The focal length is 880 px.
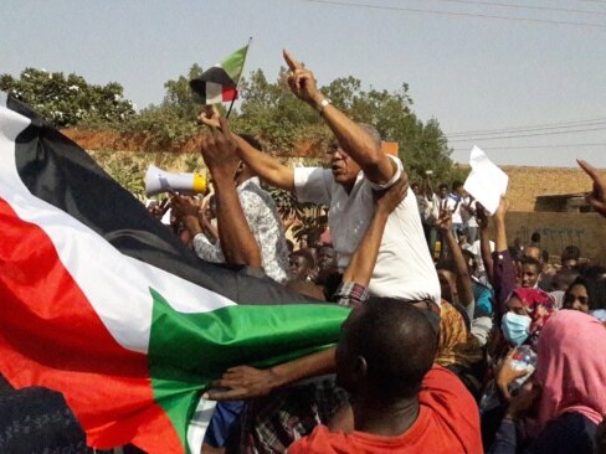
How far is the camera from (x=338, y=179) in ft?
12.9

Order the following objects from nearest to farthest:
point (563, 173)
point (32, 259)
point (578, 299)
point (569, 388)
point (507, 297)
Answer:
point (32, 259) < point (569, 388) < point (507, 297) < point (578, 299) < point (563, 173)

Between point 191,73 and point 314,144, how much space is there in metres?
17.3

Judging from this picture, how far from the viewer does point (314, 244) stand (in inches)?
425

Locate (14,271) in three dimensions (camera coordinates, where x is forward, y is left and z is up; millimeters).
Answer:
(2743, 905, -138)

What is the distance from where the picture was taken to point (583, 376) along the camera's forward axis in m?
3.60

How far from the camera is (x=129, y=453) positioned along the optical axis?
3.26 m

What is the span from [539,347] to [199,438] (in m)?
1.67

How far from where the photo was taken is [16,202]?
289 cm

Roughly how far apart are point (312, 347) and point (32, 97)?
90.8 feet

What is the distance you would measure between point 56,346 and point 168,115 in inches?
623

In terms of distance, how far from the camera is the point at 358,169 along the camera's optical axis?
3.92 meters

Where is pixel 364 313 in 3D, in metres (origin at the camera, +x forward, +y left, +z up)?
(2.39, -0.17, -0.23)

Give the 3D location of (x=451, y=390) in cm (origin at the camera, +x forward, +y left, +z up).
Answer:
(258, -43, -47)

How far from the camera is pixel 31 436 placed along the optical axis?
1726 millimetres

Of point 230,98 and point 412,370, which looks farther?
point 230,98

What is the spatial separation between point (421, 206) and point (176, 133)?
6.66 m

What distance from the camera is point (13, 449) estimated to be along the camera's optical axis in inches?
65.5

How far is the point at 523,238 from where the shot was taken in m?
24.3

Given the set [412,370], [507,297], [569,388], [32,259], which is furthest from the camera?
[507,297]

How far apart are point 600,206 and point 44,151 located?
1.99 meters

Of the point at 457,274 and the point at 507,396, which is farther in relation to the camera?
the point at 457,274

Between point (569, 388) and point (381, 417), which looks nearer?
point (381, 417)
